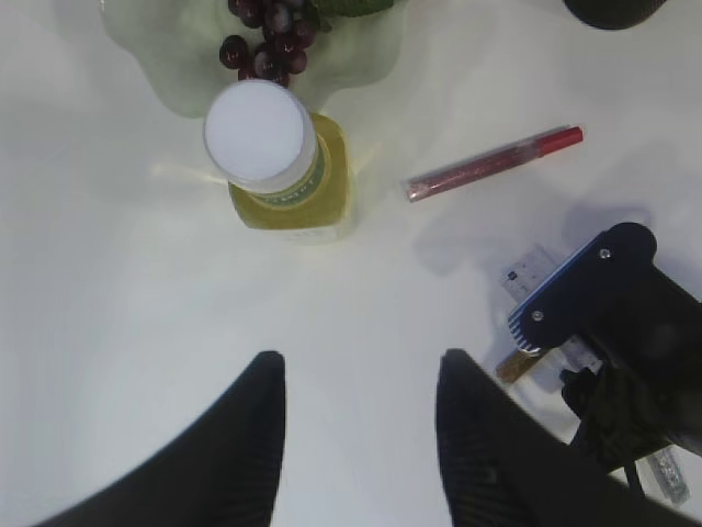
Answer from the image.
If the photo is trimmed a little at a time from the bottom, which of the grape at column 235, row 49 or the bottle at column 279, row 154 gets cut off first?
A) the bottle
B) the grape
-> A) the bottle
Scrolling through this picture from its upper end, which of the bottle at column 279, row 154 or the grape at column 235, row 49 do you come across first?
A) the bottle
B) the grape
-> B) the grape
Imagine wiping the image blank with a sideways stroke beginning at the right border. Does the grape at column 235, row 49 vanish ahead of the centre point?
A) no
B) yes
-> A) no
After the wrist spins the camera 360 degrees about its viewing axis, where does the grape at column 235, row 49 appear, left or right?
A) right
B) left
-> B) left
